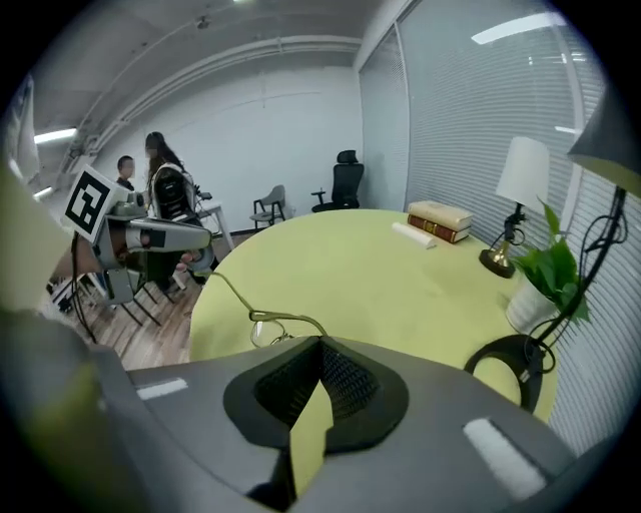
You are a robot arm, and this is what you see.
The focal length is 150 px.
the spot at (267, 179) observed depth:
220.3cm
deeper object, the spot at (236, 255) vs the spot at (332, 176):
the spot at (332, 176)
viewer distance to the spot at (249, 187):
224.4cm
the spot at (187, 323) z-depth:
103.3cm
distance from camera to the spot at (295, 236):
54.8cm
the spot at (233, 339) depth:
21.7cm
